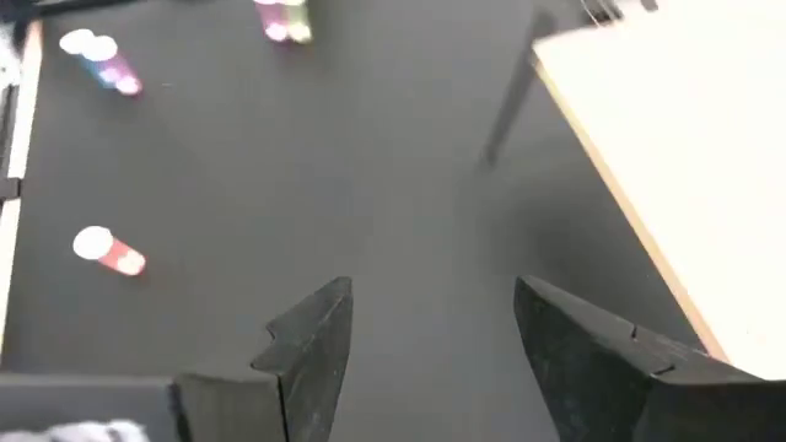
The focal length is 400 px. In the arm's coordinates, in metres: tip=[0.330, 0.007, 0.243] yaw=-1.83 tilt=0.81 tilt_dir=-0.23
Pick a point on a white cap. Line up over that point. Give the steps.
White cap: pixel (93, 240)
Spot straight below the gripper: (415, 373)
Error right in the picture ≈ -0.263 m
Error up in the picture ≈ 0.096 m
Picture right, in the arm's axes = (cos(yaw), sin(yaw)) = (cos(-1.83), sin(-1.83)) = (-0.256, -0.967)
Picture up, in the arm's axes = (-sin(yaw), cos(yaw)) = (0.967, -0.256)
Move = error right × picture right + error up × picture up = -0.263 × (-0.256, -0.967) + 0.096 × (0.967, -0.256) = (0.160, 0.230) m
New position = tip + move = (0.330, 0.007) + (0.160, 0.230) = (0.490, 0.237) m
Length of the move = √(0.160² + 0.230²) = 0.280 m
Lined up to begin with (within 0.02 m)? 0.280 ≥ 0.02, so no
